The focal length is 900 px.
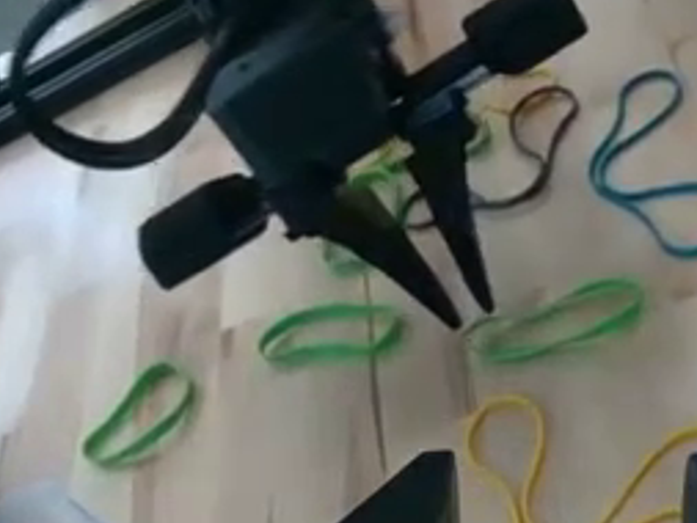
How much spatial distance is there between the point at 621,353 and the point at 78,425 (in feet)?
0.969

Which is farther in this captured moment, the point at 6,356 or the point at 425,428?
the point at 6,356

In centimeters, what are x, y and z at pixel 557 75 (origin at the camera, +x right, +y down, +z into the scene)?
(11.1, -9.7, 46.5)

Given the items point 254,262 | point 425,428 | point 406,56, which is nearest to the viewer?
point 425,428

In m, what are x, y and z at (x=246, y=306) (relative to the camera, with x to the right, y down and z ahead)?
(-0.051, 0.025, 0.480)

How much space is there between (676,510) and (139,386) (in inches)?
11.64

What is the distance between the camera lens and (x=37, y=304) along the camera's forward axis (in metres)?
0.595

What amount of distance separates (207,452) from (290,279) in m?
0.101

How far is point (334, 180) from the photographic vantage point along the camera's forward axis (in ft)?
1.100

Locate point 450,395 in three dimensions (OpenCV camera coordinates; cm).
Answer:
(4.3, 5.6, 36.8)

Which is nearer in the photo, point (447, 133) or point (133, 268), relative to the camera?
point (447, 133)

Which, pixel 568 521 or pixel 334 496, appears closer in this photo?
pixel 568 521

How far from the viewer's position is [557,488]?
0.312 meters

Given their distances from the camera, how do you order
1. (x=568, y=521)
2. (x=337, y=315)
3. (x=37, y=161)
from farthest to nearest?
1. (x=37, y=161)
2. (x=337, y=315)
3. (x=568, y=521)

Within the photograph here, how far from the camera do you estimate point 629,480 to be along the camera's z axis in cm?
29.8

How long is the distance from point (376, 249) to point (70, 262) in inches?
12.45

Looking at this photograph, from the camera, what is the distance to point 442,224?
0.348 meters

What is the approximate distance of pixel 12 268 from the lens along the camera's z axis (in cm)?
64.3

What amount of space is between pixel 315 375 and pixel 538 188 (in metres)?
0.136

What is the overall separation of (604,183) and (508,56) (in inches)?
4.36

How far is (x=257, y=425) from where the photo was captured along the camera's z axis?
0.420 m

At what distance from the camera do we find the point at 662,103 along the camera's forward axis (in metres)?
0.411

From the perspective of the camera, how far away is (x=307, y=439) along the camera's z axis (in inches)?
15.58
